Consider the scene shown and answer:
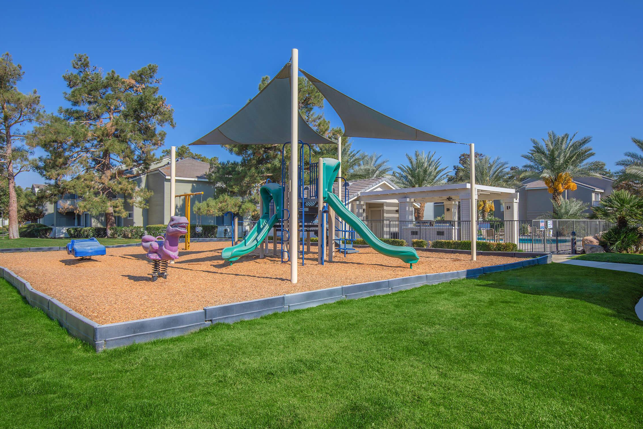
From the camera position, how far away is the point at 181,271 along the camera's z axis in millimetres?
10449

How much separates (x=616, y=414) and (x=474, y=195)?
1035 centimetres

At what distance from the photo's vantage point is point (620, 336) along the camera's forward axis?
4.97 meters

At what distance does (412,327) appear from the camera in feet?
17.5

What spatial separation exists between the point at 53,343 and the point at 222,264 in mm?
7154

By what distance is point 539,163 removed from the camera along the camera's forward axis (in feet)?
96.6

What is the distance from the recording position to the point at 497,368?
13.0 feet

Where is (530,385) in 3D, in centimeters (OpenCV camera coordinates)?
(194, 159, 360)

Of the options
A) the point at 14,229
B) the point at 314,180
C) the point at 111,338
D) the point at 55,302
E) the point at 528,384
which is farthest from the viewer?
the point at 14,229

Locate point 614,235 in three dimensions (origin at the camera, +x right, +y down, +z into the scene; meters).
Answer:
(13.13, 0.94, 17.26)

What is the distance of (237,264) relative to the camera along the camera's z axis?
12.3 metres

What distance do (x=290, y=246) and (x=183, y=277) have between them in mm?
3130

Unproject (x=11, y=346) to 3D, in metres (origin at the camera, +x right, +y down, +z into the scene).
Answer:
(-3.81, 1.63, 4.77)

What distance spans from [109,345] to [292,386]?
8.11ft

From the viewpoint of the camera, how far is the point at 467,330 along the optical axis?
5.19 m

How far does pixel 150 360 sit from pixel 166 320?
856mm

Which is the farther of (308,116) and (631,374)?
(308,116)

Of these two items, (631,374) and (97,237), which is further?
(97,237)

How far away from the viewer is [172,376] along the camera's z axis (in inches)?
151

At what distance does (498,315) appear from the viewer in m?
5.92

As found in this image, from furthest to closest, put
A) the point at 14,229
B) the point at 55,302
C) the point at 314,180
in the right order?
the point at 14,229 > the point at 314,180 > the point at 55,302

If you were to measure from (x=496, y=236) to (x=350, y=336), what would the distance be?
21.6 meters
